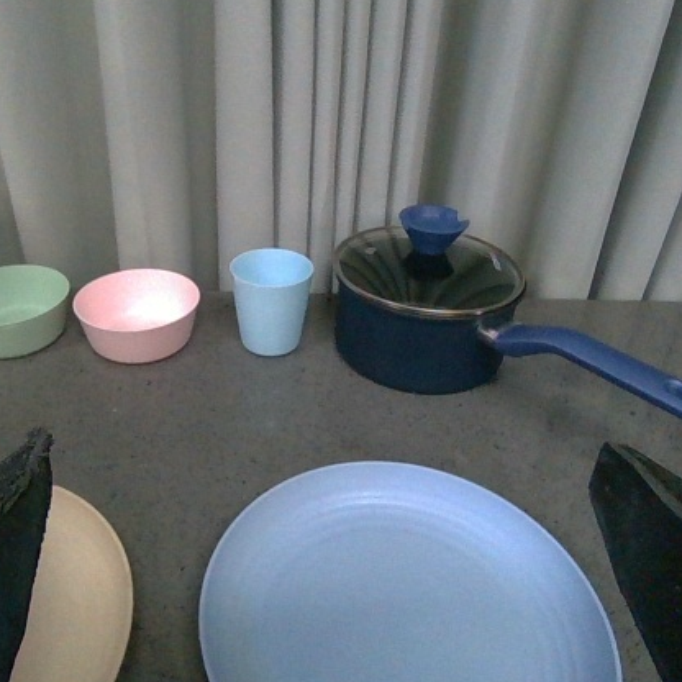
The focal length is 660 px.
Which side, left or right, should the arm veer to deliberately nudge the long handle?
Right.
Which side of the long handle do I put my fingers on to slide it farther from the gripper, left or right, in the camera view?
Left.
